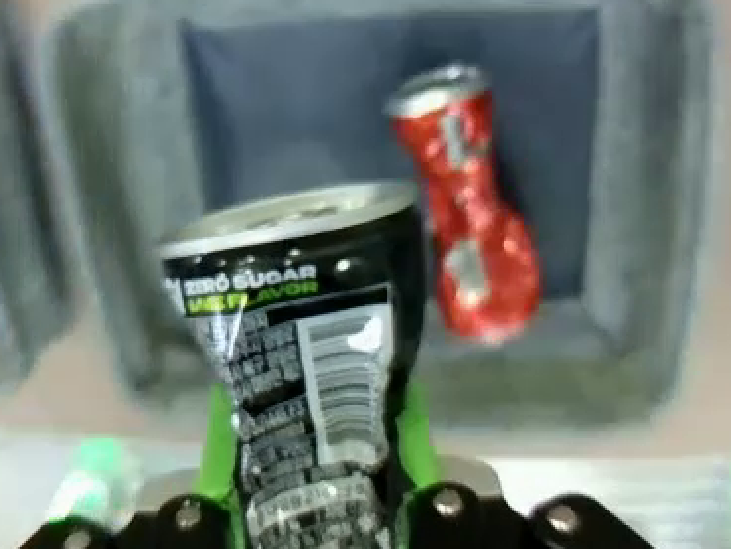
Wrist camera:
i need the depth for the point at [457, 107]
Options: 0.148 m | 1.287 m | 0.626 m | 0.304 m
0.304 m
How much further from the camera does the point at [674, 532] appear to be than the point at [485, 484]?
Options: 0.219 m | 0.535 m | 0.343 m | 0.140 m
0.535 m
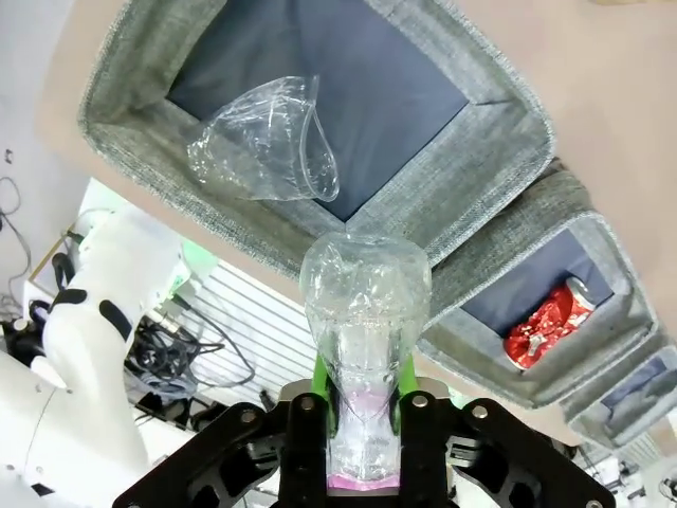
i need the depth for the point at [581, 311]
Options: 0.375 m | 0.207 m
0.375 m
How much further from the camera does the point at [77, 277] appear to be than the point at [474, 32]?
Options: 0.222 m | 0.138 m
0.222 m
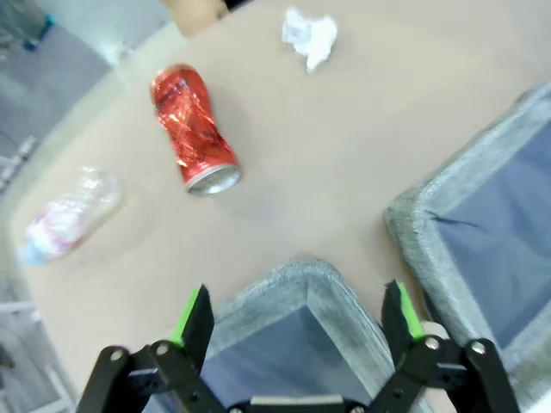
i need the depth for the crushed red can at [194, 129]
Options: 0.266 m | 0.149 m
0.266 m
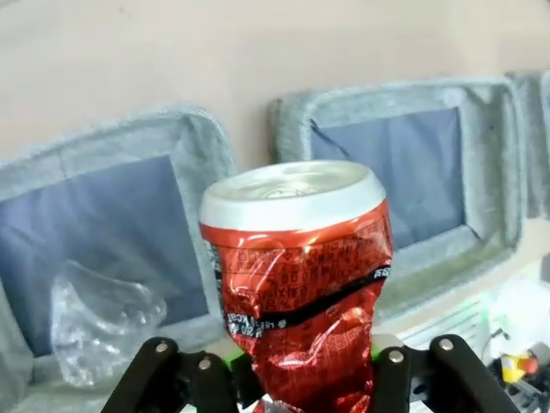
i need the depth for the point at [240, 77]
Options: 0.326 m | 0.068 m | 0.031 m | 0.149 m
0.326 m
